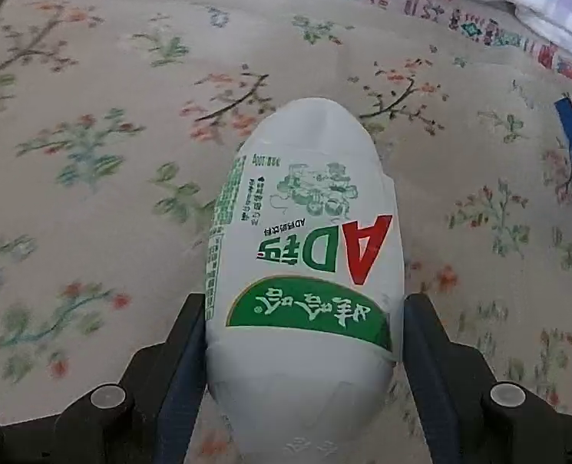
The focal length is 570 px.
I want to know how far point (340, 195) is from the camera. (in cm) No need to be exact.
Looks like 11 cm.
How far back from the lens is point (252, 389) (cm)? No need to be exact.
It's about 9 cm away.
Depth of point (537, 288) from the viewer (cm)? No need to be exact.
It's about 20 cm away.
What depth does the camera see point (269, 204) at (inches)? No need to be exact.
It's about 4 in away.
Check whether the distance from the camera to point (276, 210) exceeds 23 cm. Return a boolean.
False
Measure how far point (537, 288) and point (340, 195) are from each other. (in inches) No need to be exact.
6 in or so.
